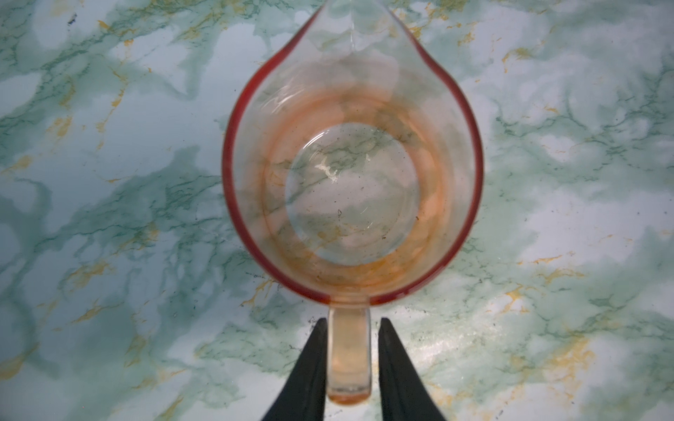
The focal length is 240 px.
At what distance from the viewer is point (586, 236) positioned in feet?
0.50

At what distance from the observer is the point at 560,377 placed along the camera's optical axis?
0.473ft

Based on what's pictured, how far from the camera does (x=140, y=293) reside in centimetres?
14.7

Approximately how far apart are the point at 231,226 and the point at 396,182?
0.11 meters

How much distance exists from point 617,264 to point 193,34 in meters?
0.32

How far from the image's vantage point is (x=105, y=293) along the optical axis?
146 millimetres

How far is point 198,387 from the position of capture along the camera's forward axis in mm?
142

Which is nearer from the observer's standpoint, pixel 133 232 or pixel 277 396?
pixel 277 396

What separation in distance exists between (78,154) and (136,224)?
2.33 inches

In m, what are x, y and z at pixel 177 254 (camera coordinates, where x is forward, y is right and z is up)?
(0.149, -0.111, -0.035)

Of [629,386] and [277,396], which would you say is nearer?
[277,396]

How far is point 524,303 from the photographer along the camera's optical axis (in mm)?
148

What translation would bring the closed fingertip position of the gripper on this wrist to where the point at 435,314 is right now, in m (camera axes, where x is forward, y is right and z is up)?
(0.053, 0.053, -0.019)

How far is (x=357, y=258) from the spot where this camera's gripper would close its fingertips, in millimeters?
57

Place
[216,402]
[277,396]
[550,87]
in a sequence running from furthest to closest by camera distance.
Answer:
1. [550,87]
2. [216,402]
3. [277,396]

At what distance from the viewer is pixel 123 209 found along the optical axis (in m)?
0.15

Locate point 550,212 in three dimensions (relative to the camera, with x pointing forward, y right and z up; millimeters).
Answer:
(153, 129, -11)

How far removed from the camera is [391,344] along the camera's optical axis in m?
0.08

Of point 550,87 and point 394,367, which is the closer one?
point 394,367

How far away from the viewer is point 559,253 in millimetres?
151

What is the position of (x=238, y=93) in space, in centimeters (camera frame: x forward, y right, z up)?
(15.9, -7.6, 6.4)

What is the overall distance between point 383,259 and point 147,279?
0.15 m

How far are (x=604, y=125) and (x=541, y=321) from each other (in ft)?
0.42

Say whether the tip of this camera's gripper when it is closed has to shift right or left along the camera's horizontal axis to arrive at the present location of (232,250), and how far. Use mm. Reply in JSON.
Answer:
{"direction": "left", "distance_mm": 75}

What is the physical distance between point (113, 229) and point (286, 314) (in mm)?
122

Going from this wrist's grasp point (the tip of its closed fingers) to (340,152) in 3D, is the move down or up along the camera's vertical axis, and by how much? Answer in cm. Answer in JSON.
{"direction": "up", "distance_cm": 7.7}

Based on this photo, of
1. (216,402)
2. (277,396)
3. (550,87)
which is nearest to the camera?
(277,396)
